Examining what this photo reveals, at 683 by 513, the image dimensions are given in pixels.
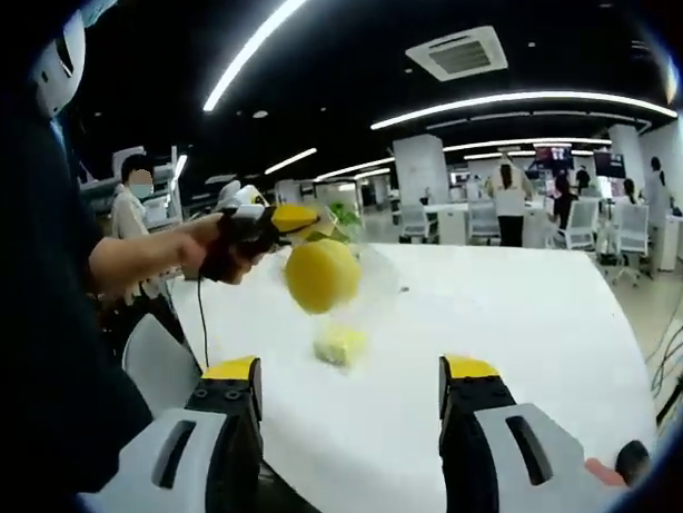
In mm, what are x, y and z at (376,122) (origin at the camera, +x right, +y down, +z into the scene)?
(661, -2591, 4010)

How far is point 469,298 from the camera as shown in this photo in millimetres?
568

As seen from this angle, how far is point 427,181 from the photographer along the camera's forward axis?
203.30 inches

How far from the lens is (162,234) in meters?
0.258

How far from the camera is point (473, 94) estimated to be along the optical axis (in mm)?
2732

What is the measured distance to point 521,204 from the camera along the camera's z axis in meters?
2.051

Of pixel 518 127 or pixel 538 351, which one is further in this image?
pixel 518 127

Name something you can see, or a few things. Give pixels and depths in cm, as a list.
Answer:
- round yellow silicone sample [320,274]: 22.4 cm
- white table [525,327]: 37.3 cm

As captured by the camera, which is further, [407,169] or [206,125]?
[407,169]

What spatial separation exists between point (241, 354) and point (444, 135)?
20.609 ft

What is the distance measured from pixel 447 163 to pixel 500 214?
3600 millimetres

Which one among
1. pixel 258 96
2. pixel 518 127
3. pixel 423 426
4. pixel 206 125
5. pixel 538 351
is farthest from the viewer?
pixel 518 127

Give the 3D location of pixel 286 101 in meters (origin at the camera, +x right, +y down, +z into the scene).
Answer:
(-0.857, -2.351, 2.960)

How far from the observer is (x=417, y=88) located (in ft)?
9.356

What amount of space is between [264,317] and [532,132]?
6.791 m

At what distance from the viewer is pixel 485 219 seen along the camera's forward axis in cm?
268.0

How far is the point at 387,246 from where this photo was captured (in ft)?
4.462

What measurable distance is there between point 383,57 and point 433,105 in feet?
5.264
